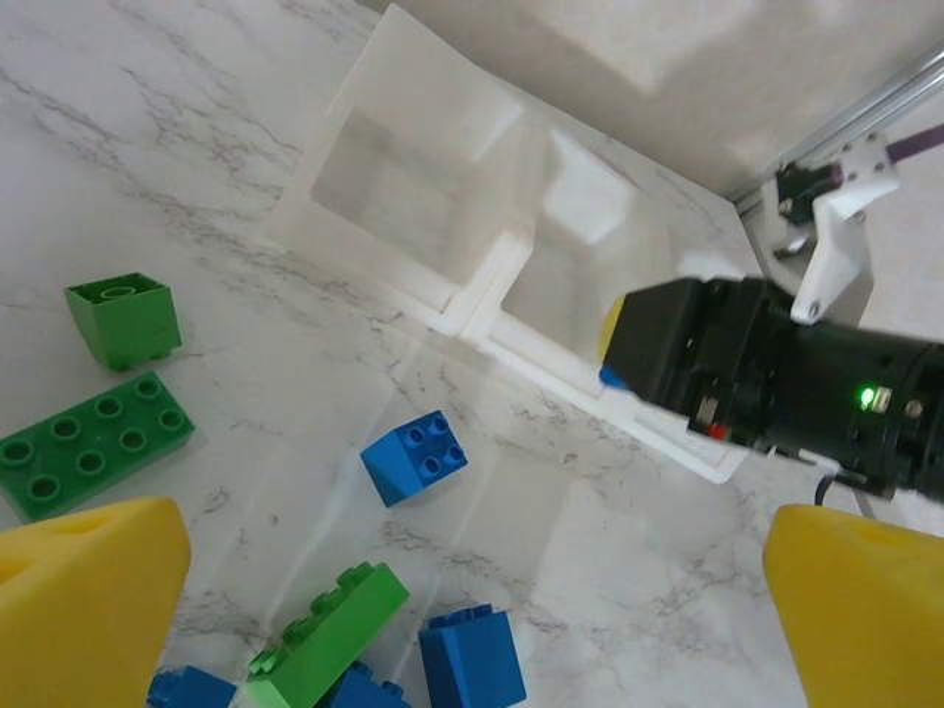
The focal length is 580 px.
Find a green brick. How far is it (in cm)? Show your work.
Position in the image: (67, 457)
Edge pixels: (73, 408), (109, 485)
Apparent size = sqrt((109 - 73)**2 + (485 - 408)**2) = 85 px
Actual size ~ 3.3 cm
Distance from the camera = focal length * actual size / apparent size = 580 * 3.3 / 85 = 22.5 cm
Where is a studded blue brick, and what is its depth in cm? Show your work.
Position in the image: (418, 453)
Edge pixels: (372, 477), (454, 436)
Apparent size = sqrt((454 - 372)**2 + (477 - 436)**2) = 92 px
Actual size ~ 4.7 cm
Distance from the camera = focal length * actual size / apparent size = 580 * 4.7 / 92 = 29.6 cm
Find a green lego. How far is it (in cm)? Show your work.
Position in the image: (126, 317)
Edge pixels: (80, 332), (175, 311)
Apparent size = sqrt((175 - 80)**2 + (332 - 311)**2) = 97 px
Actual size ~ 3.9 cm
Distance from the camera = focal length * actual size / apparent size = 580 * 3.9 / 97 = 23.3 cm
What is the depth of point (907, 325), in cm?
64.4
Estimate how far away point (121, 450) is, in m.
0.220
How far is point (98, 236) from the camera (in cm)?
27.4
